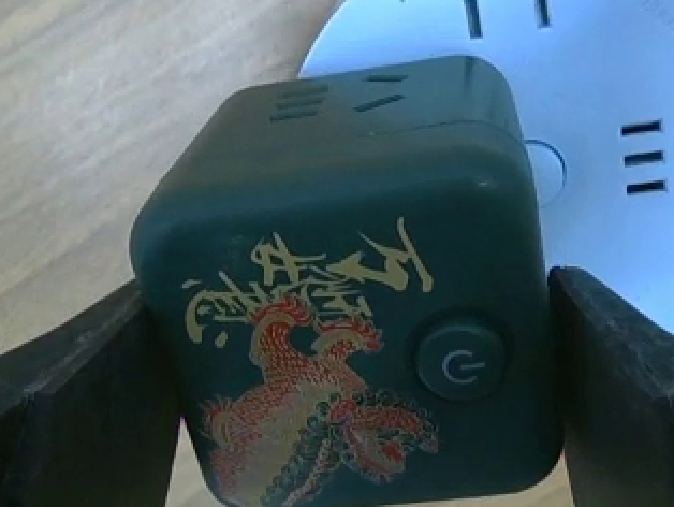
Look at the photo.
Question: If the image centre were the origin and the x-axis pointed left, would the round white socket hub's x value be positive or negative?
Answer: Negative.

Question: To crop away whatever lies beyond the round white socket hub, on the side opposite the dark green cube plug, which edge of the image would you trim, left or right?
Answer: Right.

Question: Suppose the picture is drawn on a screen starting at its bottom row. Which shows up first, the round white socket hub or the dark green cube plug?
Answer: The dark green cube plug.

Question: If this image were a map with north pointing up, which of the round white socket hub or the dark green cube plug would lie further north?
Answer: The round white socket hub.

